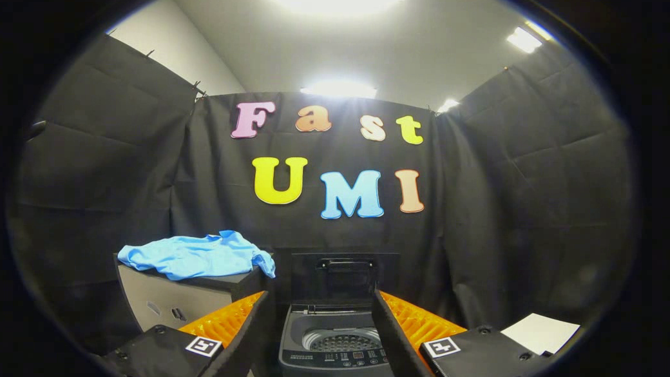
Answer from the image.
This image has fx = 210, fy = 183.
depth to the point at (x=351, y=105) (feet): 4.7
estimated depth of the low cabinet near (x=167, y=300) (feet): 0.9
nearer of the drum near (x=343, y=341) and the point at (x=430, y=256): drum near (x=343, y=341)
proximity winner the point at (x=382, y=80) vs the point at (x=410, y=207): point at (x=410, y=207)
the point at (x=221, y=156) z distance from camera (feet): 3.6
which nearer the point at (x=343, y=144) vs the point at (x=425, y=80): point at (x=343, y=144)
